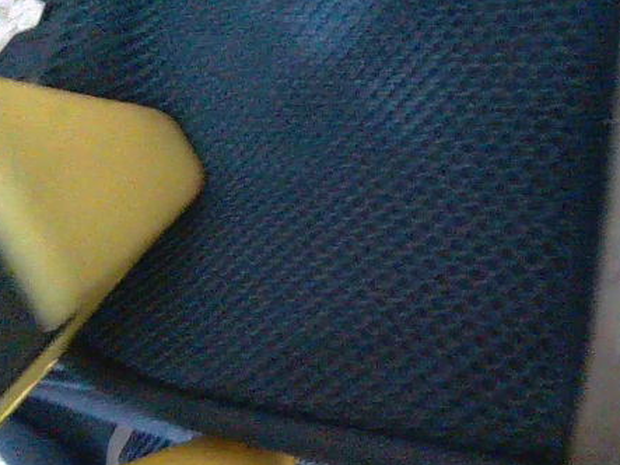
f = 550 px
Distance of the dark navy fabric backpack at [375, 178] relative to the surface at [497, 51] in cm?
About 2.2 cm
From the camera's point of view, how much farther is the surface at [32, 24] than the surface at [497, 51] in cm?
About 35.9 cm
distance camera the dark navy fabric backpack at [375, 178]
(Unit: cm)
About 7.2 cm
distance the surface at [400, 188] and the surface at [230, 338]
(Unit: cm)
About 3.1 cm
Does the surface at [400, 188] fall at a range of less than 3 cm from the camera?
No
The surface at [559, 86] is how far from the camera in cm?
About 6.3 cm
